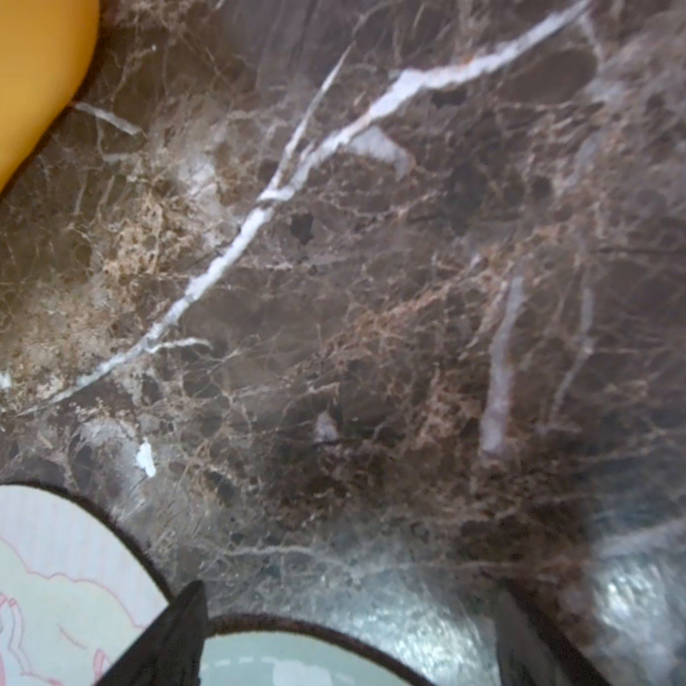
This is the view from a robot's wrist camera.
Laterally, the pink moon coaster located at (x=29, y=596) lies away from the gripper tips by 12.9 cm to the left.
In the gripper frame, the vertical correction needed to align with the pink moon coaster is 6.2 cm down.
The fingertips would draw level with the pink moon coaster after a forward move of 3.0 cm.
